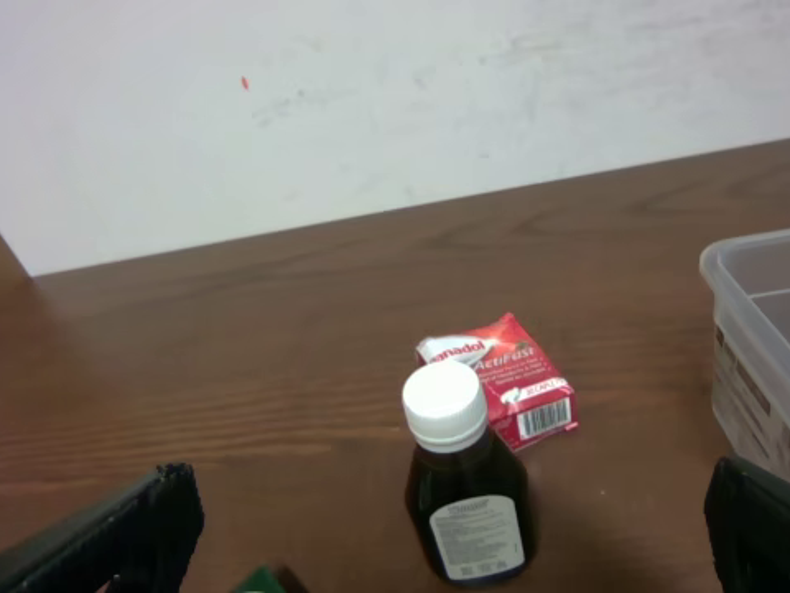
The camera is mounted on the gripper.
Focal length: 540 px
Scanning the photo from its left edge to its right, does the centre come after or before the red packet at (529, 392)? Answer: before
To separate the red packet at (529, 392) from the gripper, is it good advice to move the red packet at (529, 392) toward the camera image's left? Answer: no
